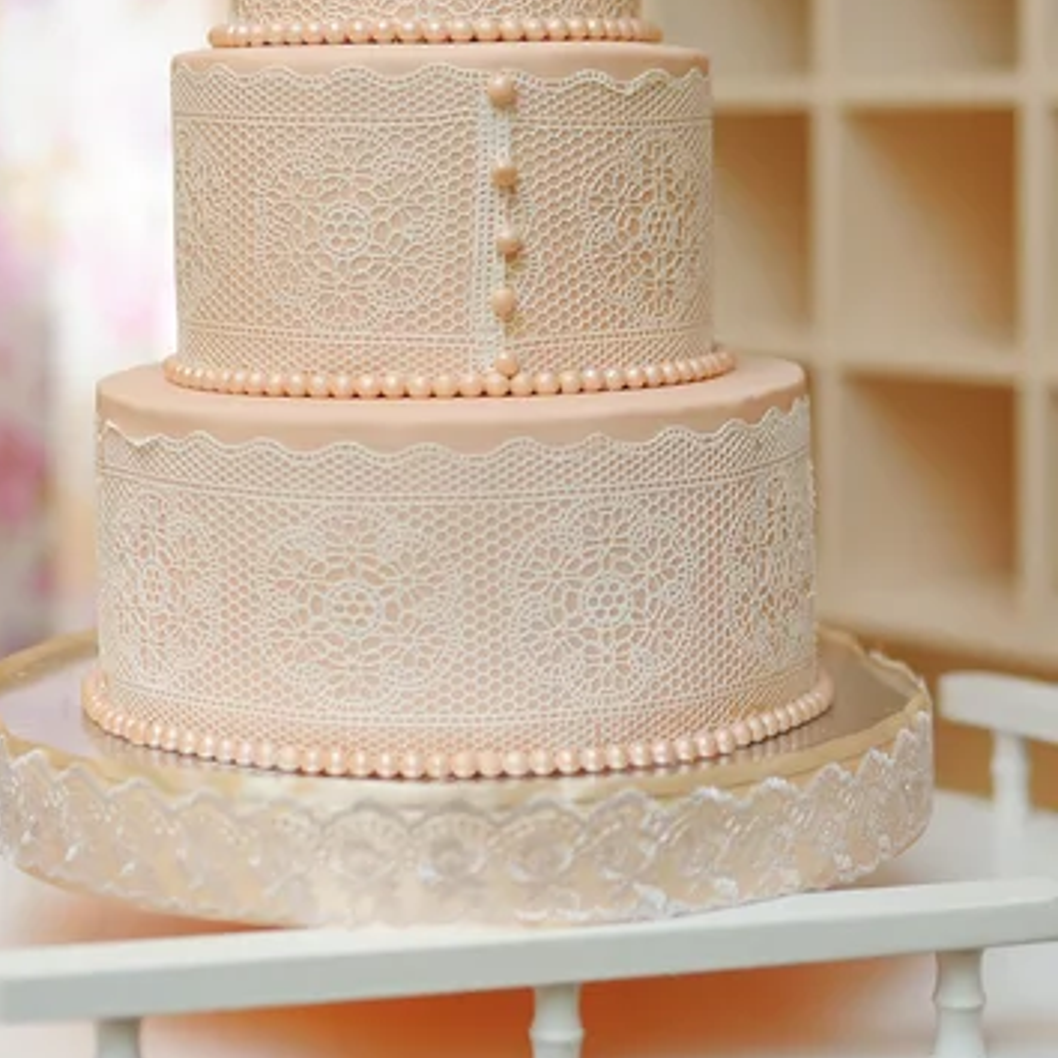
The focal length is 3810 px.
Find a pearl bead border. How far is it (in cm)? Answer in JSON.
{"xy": [452, 763], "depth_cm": 129.9}
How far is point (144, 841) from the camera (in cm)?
128.8
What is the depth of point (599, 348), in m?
1.36
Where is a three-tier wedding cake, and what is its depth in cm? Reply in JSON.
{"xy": [443, 276], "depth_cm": 134.2}
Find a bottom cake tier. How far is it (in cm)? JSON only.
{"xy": [458, 578], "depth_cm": 130.7}
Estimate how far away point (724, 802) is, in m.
1.29
